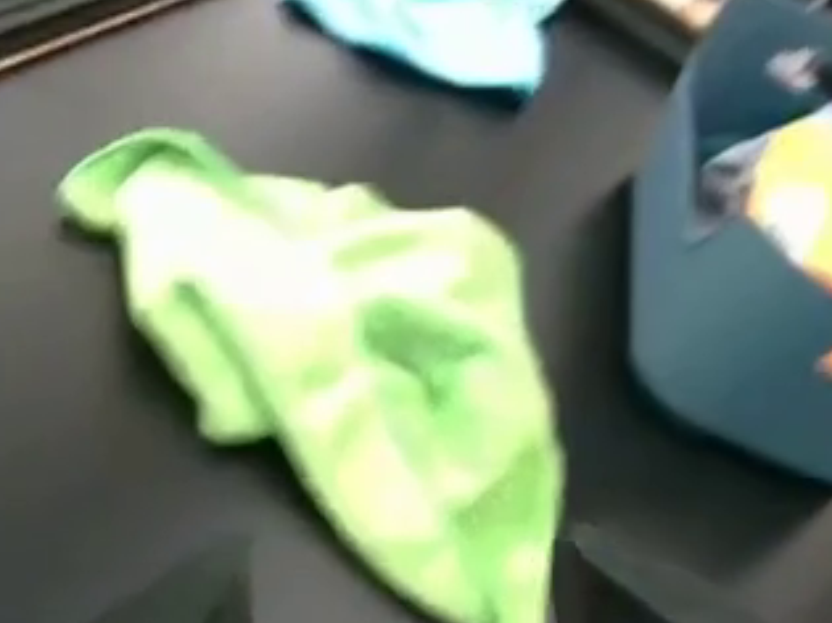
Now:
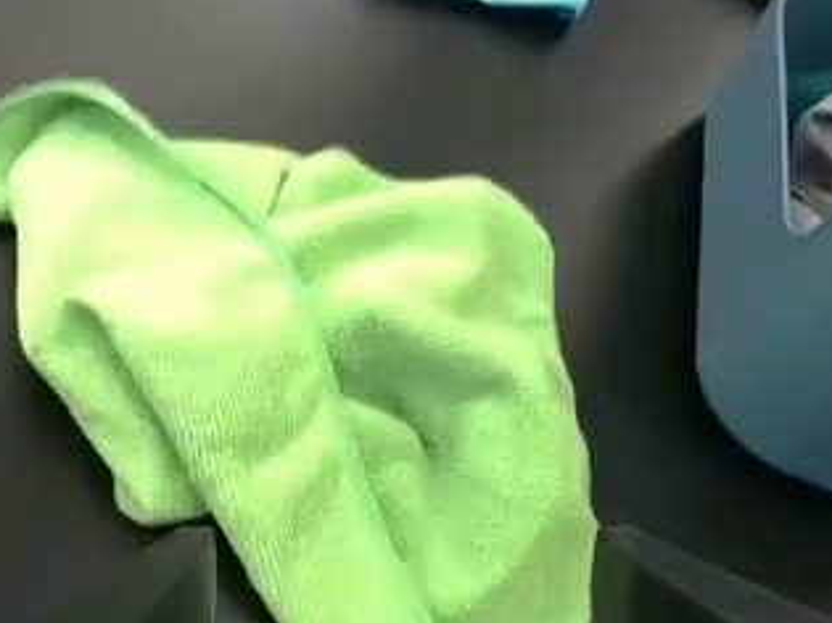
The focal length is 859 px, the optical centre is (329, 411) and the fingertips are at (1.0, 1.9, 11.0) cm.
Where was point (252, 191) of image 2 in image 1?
[299, 211]
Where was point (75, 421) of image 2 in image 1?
[169, 368]
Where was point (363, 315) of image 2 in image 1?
[384, 298]
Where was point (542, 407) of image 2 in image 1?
[517, 366]
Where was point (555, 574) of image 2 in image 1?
[529, 486]
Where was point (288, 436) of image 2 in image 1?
[334, 376]
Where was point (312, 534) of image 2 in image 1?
[352, 446]
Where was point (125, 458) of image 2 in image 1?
[213, 389]
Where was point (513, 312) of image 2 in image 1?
[493, 299]
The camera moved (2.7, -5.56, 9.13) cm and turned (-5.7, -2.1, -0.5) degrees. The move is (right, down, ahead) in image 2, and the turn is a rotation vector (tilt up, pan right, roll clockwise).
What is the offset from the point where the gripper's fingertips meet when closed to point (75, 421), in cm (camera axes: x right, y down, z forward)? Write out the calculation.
Same point in image 1: (169, 368)
Lens distortion: small
Corrected for the turn = (169, 368) rotated by (5.7, 2.1, 0.5) degrees = (201, 281)
Parallax in y = 281 - 421 = -140 px
Pixels from centre = 281 - 411 = -130 px
Depth = (focal length × move down - pixels from centre × move ahead) / parallax = (859 × (-5.56) - (-130) × 9.13) / (-140) = (-4776.04 - (-1186.9)) / (-140) = -3589.14 / (-140) = 25.6 cm
Right of the camera = (x - centre x) × depth / focal length = (75 - 329) × 25.6 / 859 = -7.6 cm
Down from the camera = (y - centre y) × depth / focal length = (421 - 411) × 25.6 / 859 = 0.3 cm
Offset = (right, down, depth) - fingertips = (-7.6, 0.3, 25.6) - (1.0, 1.9, 11.0) = (-8.6, -1.6, 14.6) cm
Would the fingertips close on that exact spot? no
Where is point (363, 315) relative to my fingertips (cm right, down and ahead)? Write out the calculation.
Same point in image 1: (384, 298)
Lens distortion: small
Corrected for the turn = (384, 298) rotated by (5.7, 2.1, 0.5) degrees = (418, 210)
Parallax in y = 210 - 315 = -105 px
Pixels from centre = 210 - 411 = -201 px
Depth = (focal length × move down - pixels from centre × move ahead) / parallax = (859 × (-5.56) - (-201) × 9.13) / (-105) = (-4776.04 - (-1835.13)) / (-105) = -2940.91 / (-105) = 28.0 cm
Right of the camera = (x - centre x) × depth / focal length = (363 - 329) × 28.0 / 859 = 1.1 cm
Down from the camera = (y - centre y) × depth / focal length = (315 - 411) × 28.0 / 859 = -3.1 cm
Offset = (right, down, depth) - fingertips = (1.1, -3.1, 28.0) - (1.0, 1.9, 11.0) = (0.1, -5.0, 17.0) cm
Would the fingertips close on that exact spot? no
